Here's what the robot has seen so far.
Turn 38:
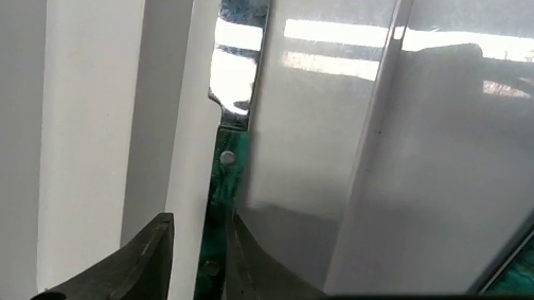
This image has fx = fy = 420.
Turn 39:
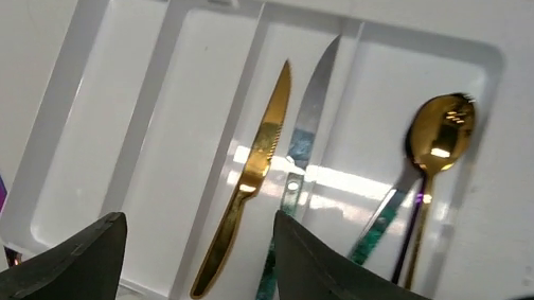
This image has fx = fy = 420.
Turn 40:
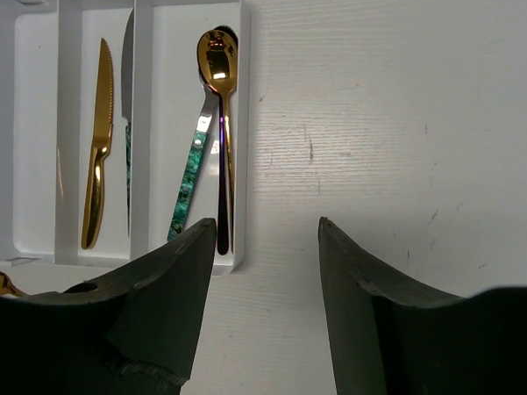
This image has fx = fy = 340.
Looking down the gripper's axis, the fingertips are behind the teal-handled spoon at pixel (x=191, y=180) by 13.3 cm.
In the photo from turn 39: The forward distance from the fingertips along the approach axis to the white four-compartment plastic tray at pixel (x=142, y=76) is 24.1 cm.
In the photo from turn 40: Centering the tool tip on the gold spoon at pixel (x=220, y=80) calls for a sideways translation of 5.1 cm left.
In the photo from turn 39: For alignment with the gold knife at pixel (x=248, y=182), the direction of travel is right.
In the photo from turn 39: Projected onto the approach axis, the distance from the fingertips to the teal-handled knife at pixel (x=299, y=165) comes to 14.4 cm.
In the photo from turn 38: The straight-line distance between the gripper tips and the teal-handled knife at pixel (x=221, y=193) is 1.6 cm.
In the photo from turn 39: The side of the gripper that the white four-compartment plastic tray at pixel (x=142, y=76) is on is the left.
